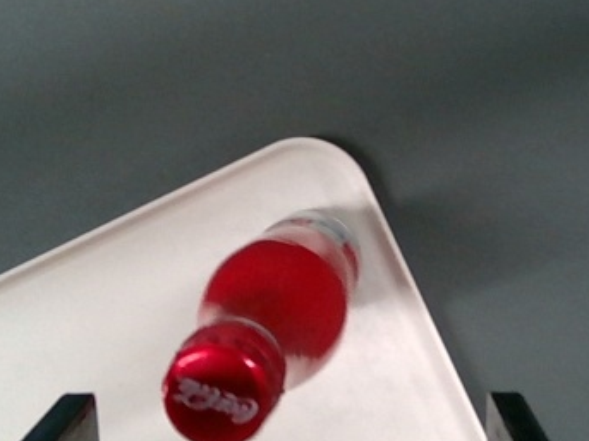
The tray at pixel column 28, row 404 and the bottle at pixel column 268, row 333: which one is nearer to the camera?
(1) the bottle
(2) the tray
(1) the bottle

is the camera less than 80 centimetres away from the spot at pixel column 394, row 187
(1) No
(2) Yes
(2) Yes

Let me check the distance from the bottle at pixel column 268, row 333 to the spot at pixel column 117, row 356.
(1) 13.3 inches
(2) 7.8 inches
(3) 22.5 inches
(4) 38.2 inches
(2) 7.8 inches

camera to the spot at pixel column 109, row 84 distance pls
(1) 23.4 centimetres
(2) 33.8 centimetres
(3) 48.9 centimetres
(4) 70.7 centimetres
(2) 33.8 centimetres

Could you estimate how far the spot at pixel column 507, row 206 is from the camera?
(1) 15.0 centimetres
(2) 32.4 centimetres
(2) 32.4 centimetres

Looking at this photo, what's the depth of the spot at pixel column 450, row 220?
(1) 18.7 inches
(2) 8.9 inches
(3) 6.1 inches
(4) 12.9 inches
(4) 12.9 inches

